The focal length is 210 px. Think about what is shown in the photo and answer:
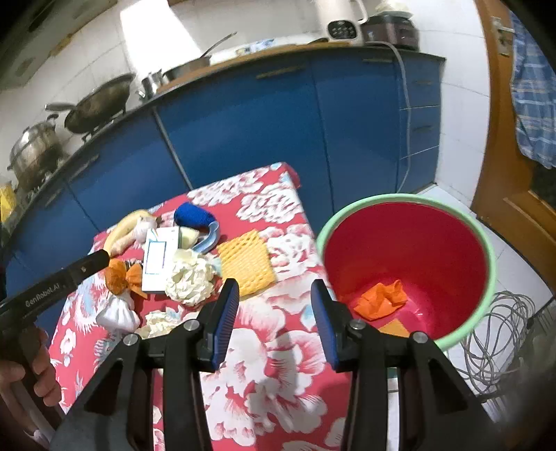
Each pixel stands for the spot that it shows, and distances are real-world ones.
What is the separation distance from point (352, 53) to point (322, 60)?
12.7 cm

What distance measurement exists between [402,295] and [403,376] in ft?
1.360

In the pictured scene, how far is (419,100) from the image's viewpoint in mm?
667

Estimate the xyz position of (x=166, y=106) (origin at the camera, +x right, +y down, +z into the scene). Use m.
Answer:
(-0.296, -0.333, 0.448)

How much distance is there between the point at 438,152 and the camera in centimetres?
89.4

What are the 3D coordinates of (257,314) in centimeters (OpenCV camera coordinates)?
(-1.9, 8.4, 20.1)

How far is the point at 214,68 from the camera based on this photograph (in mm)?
413

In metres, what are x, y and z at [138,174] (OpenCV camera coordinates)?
(-0.408, -0.165, 0.523)

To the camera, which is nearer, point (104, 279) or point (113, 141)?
point (104, 279)

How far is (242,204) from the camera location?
14.09 inches

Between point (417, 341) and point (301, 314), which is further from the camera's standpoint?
point (301, 314)

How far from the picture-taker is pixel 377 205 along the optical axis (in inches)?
12.17

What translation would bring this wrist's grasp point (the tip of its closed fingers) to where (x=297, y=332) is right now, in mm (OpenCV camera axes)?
(18, 56, 48)

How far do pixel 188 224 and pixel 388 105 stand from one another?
81.8cm

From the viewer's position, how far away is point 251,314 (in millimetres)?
202

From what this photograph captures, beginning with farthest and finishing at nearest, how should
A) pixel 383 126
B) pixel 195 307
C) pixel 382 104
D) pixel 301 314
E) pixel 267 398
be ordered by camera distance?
pixel 383 126
pixel 382 104
pixel 195 307
pixel 301 314
pixel 267 398

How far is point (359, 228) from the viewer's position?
0.322m

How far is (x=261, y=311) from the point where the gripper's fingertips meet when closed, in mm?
88

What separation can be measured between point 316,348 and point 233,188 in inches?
13.13

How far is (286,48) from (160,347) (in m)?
0.665

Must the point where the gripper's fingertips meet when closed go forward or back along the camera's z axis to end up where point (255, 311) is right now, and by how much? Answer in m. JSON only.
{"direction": "forward", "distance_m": 0.075}

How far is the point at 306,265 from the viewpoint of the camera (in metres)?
0.231

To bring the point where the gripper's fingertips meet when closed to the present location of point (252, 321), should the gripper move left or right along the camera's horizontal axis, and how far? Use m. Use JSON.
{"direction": "left", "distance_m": 0.025}

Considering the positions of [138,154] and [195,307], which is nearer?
[195,307]

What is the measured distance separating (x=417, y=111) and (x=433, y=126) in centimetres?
18.1

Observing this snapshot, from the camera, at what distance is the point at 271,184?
1.250ft

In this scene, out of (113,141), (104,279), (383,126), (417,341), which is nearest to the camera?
(417,341)
